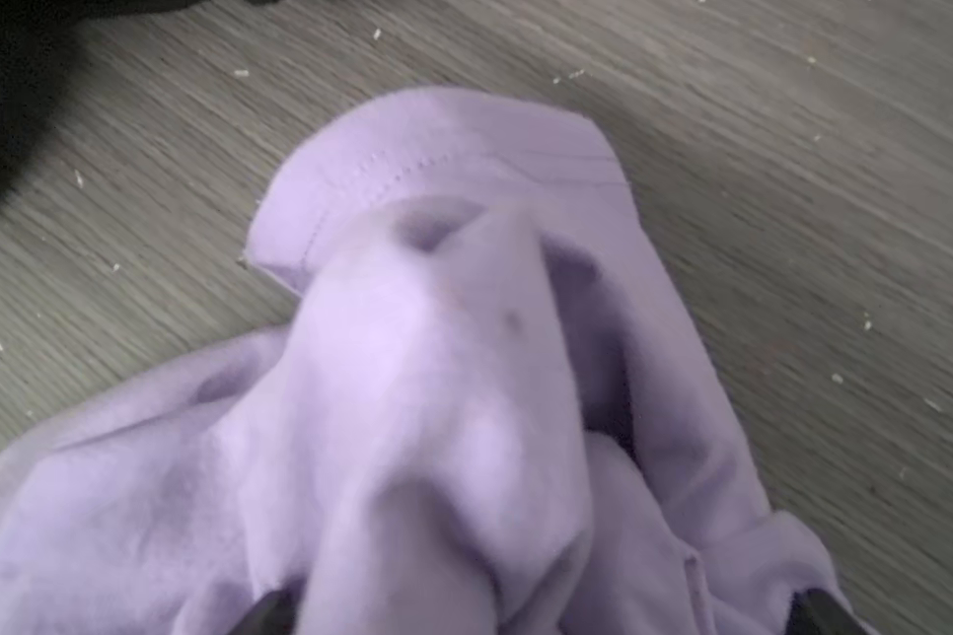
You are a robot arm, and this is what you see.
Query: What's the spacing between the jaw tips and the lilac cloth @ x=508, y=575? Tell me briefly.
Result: The straight-line distance between the gripper tips and the lilac cloth @ x=508, y=575 is 25mm.
